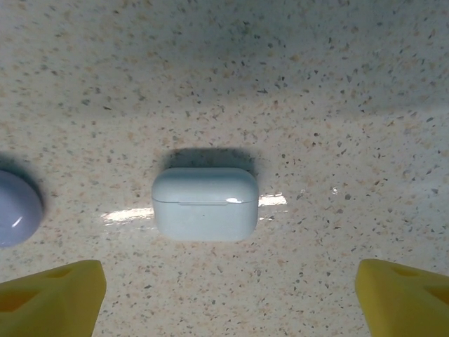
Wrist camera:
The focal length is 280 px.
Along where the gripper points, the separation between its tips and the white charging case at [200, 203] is 6 cm.
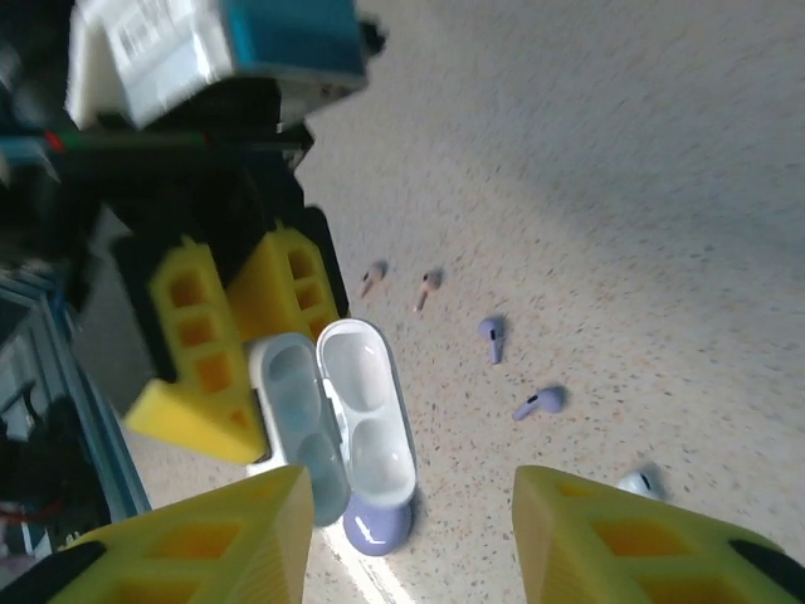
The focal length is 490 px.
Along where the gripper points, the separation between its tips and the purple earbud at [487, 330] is 23 cm.
